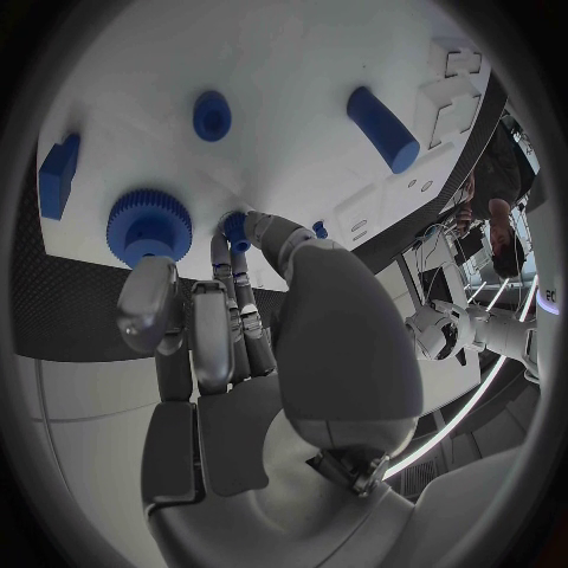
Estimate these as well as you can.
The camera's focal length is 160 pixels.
Question: How far is the ridged blue gear located at (149, 224) from me, looking through this camera? Answer in cm. A rough figure will do. Just the number.
Answer: 8

Question: How far is the ridged blue gear located at (149, 224) away from the blue peg located at (385, 129)? Answer in cm. A rough figure will do. Just the number.
Answer: 13

Question: How far does the blue peg located at (385, 129) lie from the point of view of this shot? Answer in cm. A rough figure will do. Just the number.
Answer: 5

Question: Which sits further from the lens, the surface at (361, 152) or the surface at (289, 115)?
Answer: surface at (361, 152)

Question: How much extra depth does the surface at (206, 215) have over the surface at (231, 165)? Answer in cm. A rough figure will do. Just the number.
Answer: 3

Question: From the camera's point of view, is the surface at (243, 133) more than 20cm away?
Answer: nope

